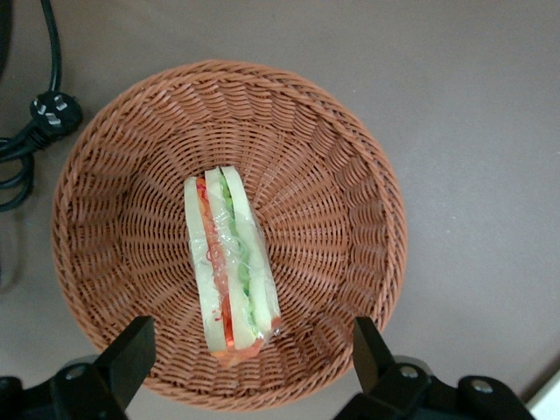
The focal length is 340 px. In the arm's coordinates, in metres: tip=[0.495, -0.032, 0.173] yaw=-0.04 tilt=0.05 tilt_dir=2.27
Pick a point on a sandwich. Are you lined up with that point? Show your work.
Sandwich: at (230, 268)
Where the gripper would land: (268, 277)
Offset right in the picture ≈ -0.025 m
Offset up in the picture ≈ 0.007 m
Picture right, in the arm's axes = (cos(yaw), sin(yaw)) = (cos(-0.04), sin(-0.04)) = (0.999, -0.040)
Picture up, in the arm's axes = (-sin(yaw), cos(yaw)) = (0.040, 0.999)
Move = offset right × picture right + offset up × picture up = -0.025 × (0.999, -0.040) + 0.007 × (0.040, 0.999) = (-0.025, 0.008) m
New position = tip + move = (0.495, -0.032) + (-0.025, 0.008) = (0.470, -0.024) m
Distance to move = √((-0.025)² + 0.008²) = 0.026 m
Lined up (within 0.02 m)? 0.026 ≥ 0.02, so no
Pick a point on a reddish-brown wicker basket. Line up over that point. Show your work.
Reddish-brown wicker basket: at (342, 184)
Where the gripper would land: (268, 277)
Offset right in the picture ≈ 0.062 m
Offset up in the picture ≈ 0.060 m
Picture right, in the arm's axes = (cos(yaw), sin(yaw)) = (cos(-0.04), sin(-0.04)) = (0.999, -0.040)
Picture up, in the arm's axes = (-sin(yaw), cos(yaw)) = (0.040, 0.999)
Move = offset right × picture right + offset up × picture up = 0.062 × (0.999, -0.040) + 0.060 × (0.040, 0.999) = (0.064, 0.057) m
New position = tip + move = (0.495, -0.032) + (0.064, 0.057) = (0.559, 0.025) m
Distance to move = √(0.064² + 0.057²) = 0.086 m
Lined up before moving (within 0.02 m)? 0.086 ≥ 0.02, so no
